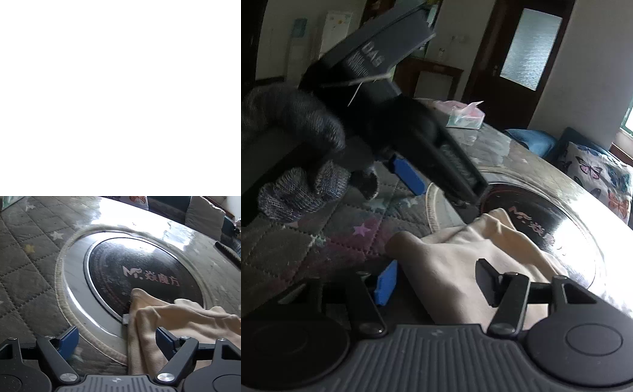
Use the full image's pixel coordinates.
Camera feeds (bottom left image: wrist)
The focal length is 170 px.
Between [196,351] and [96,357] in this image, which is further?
[96,357]

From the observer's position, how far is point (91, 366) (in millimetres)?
155

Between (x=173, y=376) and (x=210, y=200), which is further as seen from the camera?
(x=210, y=200)

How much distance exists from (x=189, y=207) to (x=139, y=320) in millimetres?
2017

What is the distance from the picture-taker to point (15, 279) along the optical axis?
0.184m

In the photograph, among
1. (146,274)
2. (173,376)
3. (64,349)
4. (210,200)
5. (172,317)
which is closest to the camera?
(173,376)

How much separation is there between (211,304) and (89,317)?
24.9cm

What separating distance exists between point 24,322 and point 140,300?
14.2cm

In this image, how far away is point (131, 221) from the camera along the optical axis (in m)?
0.416

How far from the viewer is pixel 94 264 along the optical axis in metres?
0.260

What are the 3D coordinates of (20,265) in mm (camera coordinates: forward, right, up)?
(200, -139, 39)

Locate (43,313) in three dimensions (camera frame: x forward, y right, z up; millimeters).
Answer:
(171, -86, -23)

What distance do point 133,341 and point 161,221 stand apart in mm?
451

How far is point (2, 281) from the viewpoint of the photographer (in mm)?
173

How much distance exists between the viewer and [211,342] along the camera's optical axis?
20.7 centimetres

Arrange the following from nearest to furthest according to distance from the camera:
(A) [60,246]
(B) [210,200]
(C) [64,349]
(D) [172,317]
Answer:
(C) [64,349]
(D) [172,317]
(A) [60,246]
(B) [210,200]

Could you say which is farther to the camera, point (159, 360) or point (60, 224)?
point (60, 224)

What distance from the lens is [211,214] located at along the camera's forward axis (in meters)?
1.692

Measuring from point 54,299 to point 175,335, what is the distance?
0.156 metres

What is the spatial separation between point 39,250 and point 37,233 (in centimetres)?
5.1

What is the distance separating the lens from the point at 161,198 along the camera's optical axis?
5.427 ft

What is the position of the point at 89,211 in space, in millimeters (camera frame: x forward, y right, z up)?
(377, -77, 205)

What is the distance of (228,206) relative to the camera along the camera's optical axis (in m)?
2.225
